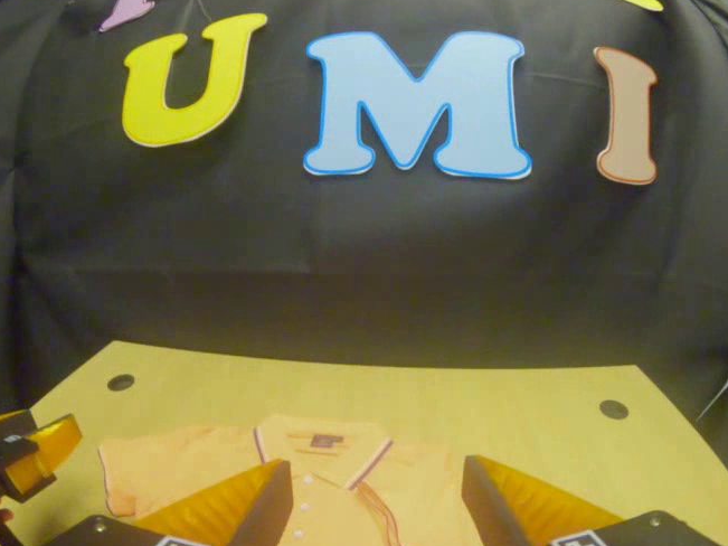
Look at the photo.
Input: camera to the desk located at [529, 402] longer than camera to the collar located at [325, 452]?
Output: yes
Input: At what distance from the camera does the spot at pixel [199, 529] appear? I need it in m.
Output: 0.072 m or so.
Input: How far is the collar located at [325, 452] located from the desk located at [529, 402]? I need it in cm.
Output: Approximately 32.6 cm.
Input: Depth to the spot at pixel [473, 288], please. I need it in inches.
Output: Approximately 22.6 in.
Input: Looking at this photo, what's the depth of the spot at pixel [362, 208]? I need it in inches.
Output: 22.0 in, roughly.
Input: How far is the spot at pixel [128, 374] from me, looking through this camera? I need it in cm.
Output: Around 52.6 cm.
